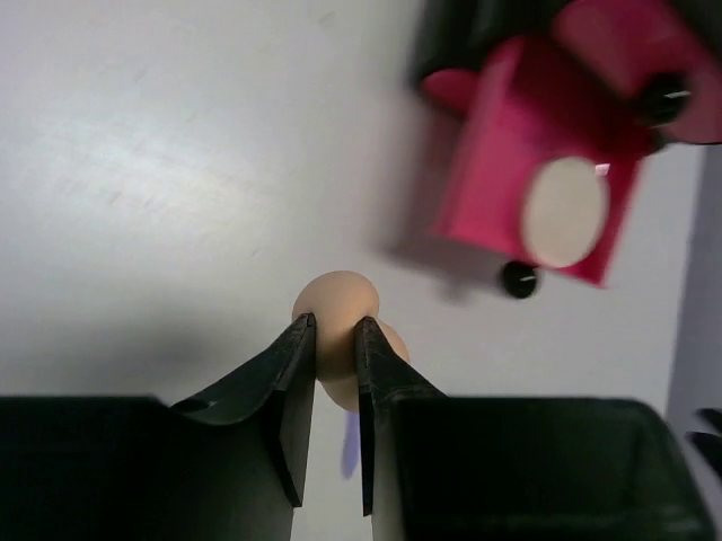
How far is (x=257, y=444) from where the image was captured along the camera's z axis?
0.07 meters

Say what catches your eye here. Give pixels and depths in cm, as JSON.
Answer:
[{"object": "sponge", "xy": [335, 302], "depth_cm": 14.3}]

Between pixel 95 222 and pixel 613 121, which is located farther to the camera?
pixel 613 121

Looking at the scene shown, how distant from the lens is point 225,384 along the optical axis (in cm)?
8.8

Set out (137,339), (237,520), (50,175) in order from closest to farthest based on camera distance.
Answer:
(237,520), (50,175), (137,339)

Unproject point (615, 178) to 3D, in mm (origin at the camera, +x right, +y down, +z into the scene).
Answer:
(220, -81, 367)

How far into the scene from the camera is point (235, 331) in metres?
0.30

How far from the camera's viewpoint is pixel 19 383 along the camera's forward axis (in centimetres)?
24.0

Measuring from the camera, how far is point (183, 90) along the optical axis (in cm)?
27.5

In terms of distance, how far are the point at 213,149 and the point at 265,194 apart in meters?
0.04

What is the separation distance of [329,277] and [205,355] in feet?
0.56

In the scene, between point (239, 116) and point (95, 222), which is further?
point (239, 116)

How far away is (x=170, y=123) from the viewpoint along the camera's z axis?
0.27 meters

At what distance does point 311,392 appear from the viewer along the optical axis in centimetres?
14.0

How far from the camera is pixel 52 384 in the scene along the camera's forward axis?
24.8 centimetres

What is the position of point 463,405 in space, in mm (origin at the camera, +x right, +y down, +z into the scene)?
(8, 10, 34)

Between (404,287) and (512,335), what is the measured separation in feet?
0.47

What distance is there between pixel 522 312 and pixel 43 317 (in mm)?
397
